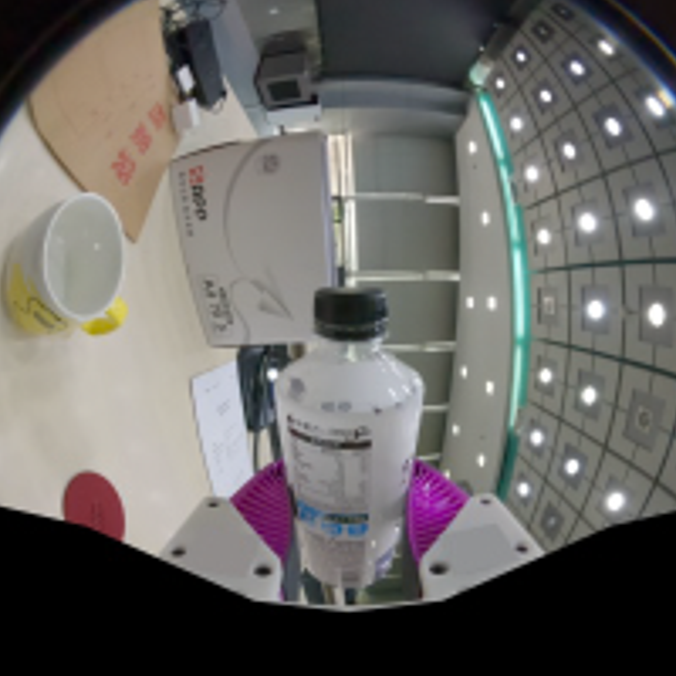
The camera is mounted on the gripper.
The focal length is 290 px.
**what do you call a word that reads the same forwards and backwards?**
It's called a palindrome.

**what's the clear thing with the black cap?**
It's a plastic bottle with a printed label.

**Who's farther from the camera here, the point at (430,113) or the box @ (248,231)?**
The point at (430,113), I'd say.

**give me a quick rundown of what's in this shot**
A gripper with purple fingers holds a capped bottle in an office-like room, beside a light tabletop with a white and yellow mug, a printed white box, a brown paper item and a dark red disc.

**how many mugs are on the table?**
There is one mug on the table.

